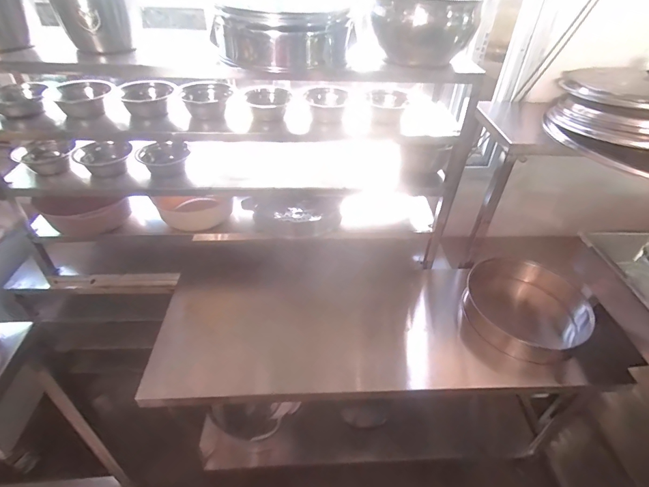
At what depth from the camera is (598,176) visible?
1.51 meters

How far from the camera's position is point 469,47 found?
1.09 m

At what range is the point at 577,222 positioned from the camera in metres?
1.68

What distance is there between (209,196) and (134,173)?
210 millimetres

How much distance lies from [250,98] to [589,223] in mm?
1584

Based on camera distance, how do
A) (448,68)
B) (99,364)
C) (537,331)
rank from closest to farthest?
(448,68) < (537,331) < (99,364)

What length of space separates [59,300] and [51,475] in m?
0.67

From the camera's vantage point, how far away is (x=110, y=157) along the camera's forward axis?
109.1 cm

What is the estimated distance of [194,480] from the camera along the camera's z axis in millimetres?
1345

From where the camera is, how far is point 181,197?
112.3cm

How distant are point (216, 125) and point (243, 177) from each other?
0.17 meters

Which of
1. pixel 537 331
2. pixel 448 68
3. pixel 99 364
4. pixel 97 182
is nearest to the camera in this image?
pixel 448 68

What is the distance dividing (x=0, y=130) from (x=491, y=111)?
1509 millimetres

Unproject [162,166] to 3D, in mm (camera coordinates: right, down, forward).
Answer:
(-469, -225, 1095)

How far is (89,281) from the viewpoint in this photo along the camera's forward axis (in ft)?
4.23

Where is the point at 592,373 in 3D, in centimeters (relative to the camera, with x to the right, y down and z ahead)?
(70.5, 34.0, 99.9)

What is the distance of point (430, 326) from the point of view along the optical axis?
1.74m

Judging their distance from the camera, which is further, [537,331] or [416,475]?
[416,475]

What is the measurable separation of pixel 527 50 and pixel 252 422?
1524 millimetres

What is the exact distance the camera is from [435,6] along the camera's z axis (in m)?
0.78

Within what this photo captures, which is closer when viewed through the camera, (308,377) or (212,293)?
(212,293)

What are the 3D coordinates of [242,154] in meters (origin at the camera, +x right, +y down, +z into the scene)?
(-0.227, -0.248, 1.044)

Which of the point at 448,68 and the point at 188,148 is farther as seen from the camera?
the point at 188,148
